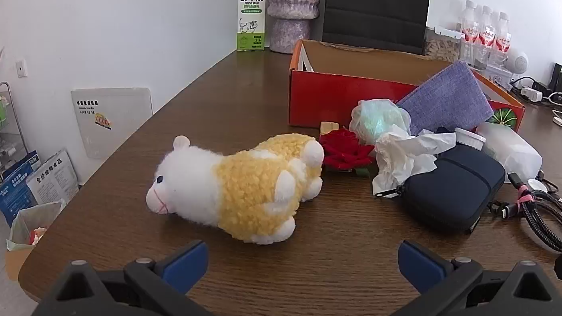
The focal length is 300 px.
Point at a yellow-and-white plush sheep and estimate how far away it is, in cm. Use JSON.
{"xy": [242, 189], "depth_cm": 17.6}
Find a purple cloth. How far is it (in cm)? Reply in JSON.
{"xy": [446, 99], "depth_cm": 31.8}
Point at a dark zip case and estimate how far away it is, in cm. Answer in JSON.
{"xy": [450, 189], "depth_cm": 22.9}
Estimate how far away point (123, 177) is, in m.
0.256
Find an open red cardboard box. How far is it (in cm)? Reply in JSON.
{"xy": [330, 89], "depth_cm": 33.0}
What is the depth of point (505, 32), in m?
0.669
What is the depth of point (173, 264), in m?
0.099
